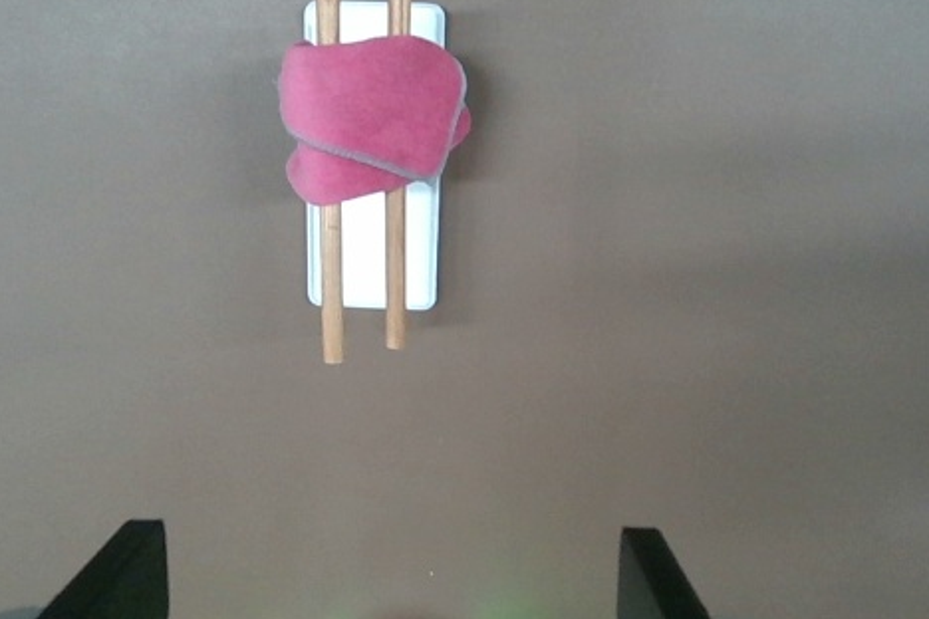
lateral delta fingertips to the magenta cloth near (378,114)
(1) right by 0.03m
(2) left by 0.03m
(2)
Which way in the onboard image, up or down, gets the tool pointing at the magenta cloth?
(1) up
(2) down
(1)
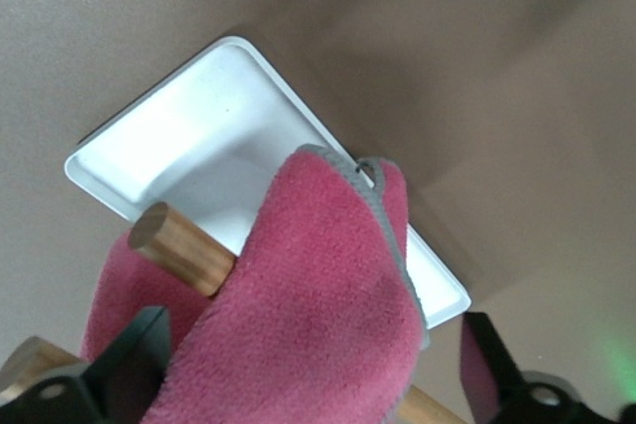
lateral delta fingertips to the white tray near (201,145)
(1) left by 0.06m
(2) right by 0.06m
(1)
Which way in the onboard image, up or down, gets the tool pointing at the white tray?
(1) up
(2) down
(1)
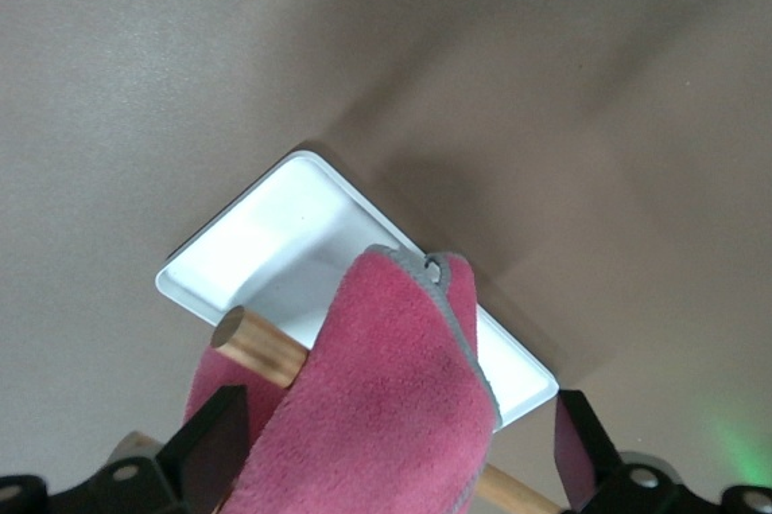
lateral delta fingertips to the magenta cloth near (372,448)
Answer in m. No need to be exact.
left by 0.01m
Which way in the onboard image, up or down, gets the tool pointing at the magenta cloth near (372,448)?
(1) up
(2) down
(2)
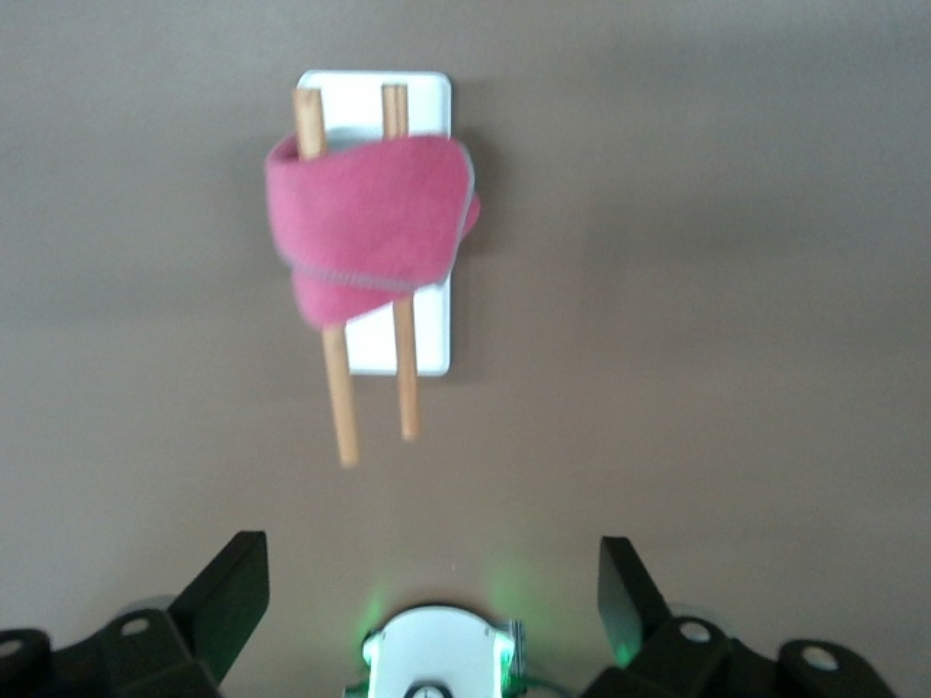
lateral delta fingertips to the white tray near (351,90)
(1) left by 0.07m
(2) right by 0.07m
(1)
Which way in the onboard image, up or down, gets the tool pointing at the magenta cloth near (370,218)?
(1) down
(2) up
(2)
